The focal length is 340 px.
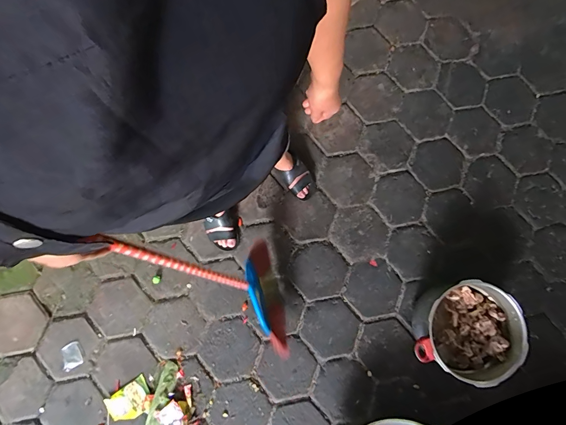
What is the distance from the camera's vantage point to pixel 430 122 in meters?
1.305

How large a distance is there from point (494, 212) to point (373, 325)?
61.7 centimetres

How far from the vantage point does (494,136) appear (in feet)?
4.232

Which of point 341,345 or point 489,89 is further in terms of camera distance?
point 489,89

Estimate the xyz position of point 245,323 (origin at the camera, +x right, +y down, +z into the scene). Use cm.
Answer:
(-12.9, 38.3, 116.7)

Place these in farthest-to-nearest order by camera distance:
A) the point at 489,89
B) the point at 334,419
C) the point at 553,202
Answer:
the point at 489,89, the point at 553,202, the point at 334,419

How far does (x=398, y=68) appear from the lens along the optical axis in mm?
1340

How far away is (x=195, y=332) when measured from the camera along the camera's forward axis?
45.38 inches

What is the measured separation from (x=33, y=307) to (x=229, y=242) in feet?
2.313

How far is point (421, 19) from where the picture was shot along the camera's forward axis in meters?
1.388

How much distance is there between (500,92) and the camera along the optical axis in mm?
1364

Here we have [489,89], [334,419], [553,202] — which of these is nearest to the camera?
[334,419]

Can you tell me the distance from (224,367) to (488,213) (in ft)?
3.576

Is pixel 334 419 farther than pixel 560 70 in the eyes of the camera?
No

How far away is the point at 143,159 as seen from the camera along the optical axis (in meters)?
0.194

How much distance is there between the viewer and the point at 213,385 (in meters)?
1.125

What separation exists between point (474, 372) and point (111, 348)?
3.886ft

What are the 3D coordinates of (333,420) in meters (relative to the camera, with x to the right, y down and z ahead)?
(0.166, 0.680, 1.106)

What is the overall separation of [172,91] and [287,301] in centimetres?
104.9

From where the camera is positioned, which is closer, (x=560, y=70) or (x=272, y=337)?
(x=272, y=337)

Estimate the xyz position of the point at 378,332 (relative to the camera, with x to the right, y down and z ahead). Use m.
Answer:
(0.329, 0.413, 1.162)

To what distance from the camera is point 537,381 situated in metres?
1.157

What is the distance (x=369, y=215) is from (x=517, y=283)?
56.4 cm
